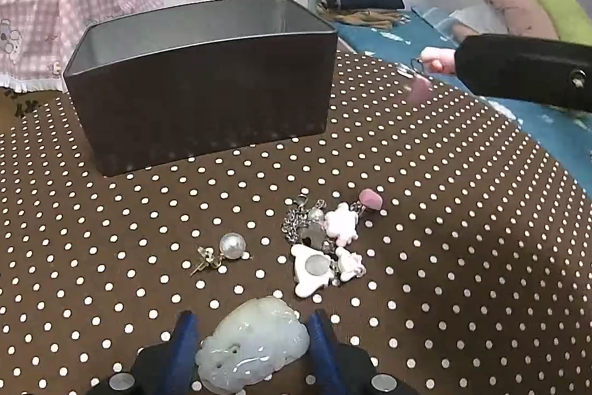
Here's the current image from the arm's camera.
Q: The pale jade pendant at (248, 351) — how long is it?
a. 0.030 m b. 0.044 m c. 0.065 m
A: b
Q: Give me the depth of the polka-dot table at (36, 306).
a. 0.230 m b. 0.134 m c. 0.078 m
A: b
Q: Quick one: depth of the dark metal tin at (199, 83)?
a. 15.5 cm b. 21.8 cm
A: a
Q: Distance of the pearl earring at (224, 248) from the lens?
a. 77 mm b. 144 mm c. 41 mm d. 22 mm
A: b
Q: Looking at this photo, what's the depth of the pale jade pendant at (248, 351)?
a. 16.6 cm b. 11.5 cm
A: b
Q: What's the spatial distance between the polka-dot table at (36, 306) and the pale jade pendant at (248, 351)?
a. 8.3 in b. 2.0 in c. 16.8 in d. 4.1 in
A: d
